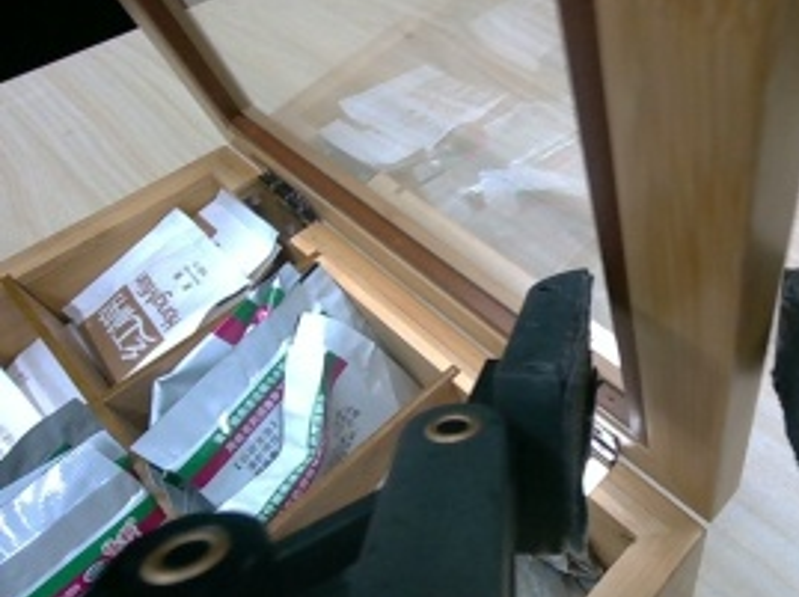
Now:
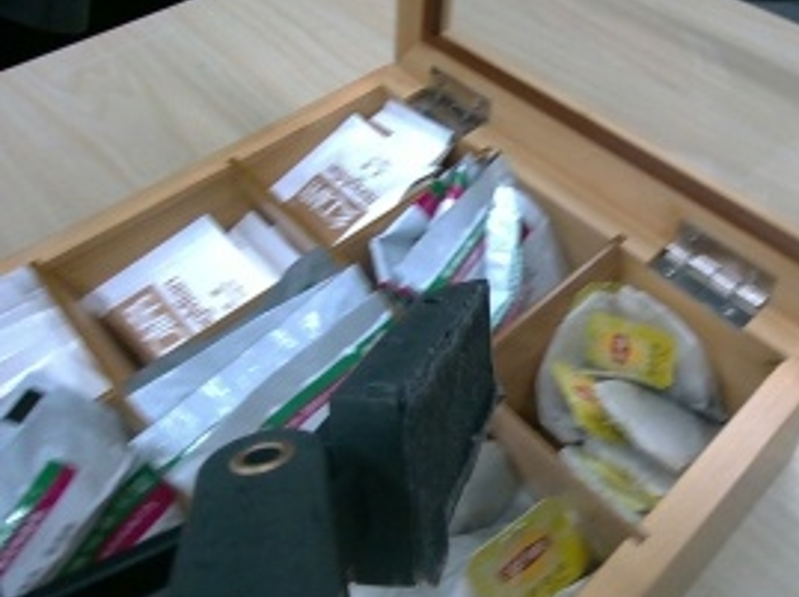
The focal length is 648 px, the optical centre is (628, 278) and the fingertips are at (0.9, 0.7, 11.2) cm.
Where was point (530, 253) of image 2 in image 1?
[346, 392]
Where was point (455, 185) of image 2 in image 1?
[268, 304]
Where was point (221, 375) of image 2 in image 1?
out of view
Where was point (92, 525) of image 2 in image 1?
out of view
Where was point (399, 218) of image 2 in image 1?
[192, 351]
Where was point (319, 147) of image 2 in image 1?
[132, 250]
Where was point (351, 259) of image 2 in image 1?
[111, 417]
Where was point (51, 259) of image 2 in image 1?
out of view
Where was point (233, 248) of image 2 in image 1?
[12, 382]
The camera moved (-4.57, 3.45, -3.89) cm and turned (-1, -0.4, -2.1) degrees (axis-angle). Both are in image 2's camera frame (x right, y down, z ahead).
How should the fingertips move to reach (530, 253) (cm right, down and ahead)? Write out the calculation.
Same point in image 1: (346, 392)
Lens distortion: small
Without the rotation = (346, 392) rotated by (1, 0.4, 2.1) degrees = (348, 370)
Disparity in x = 348 - 530 = -182 px
Pixels from centre = 348 - 628 = -280 px
Depth = (focal length · move right - pixels from centre · move ahead) / disparity = (648 · (-4.57) - (-280) · (-3.89)) / (-182) = (-2961.36 - 1089.2) / (-182) = -4050.56 / (-182) = 22.3 cm
Right of the camera = (x - centre x) · depth / focal length = (530 - 628) · 22.3 / 648 = -3.4 cm
Down from the camera = (y - centre y) · depth / focal length = (253 - 278) · 22.3 / 648 = -0.9 cm
From the fingertips = (right, down, depth) - fingertips = (-3.4, -0.9, 22.3) - (0.9, 0.7, 11.2) = (-4.3, -1.6, 11.1) cm
Would the fingertips close on that exact spot? no
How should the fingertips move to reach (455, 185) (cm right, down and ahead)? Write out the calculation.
Same point in image 1: (268, 304)
Lens distortion: small
Without the rotation = (268, 304) rotated by (1, 0.4, 2.1) degrees = (274, 280)
Disparity in x = 274 - 455 = -181 px
Pixels from centre = 274 - 628 = -354 px
Depth = (focal length · move right - pixels from centre · move ahead) / disparity = (648 · (-4.57) - (-354) · (-3.89)) / (-181) = (-2961.36 - 1377.06) / (-181) = -4338.42 / (-181) = 24.0 cm
Right of the camera = (x - centre x) · depth / focal length = (455 - 628) · 24.0 / 648 = -6.4 cm
Down from the camera = (y - centre y) · depth / focal length = (185 - 278) · 24.0 / 648 = -3.4 cm
From the fingertips = (right, down, depth) - fingertips = (-6.4, -3.4, 24.0) - (0.9, 0.7, 11.2) = (-7.3, -4.1, 12.8) cm
Would the fingertips close on that exact spot? no
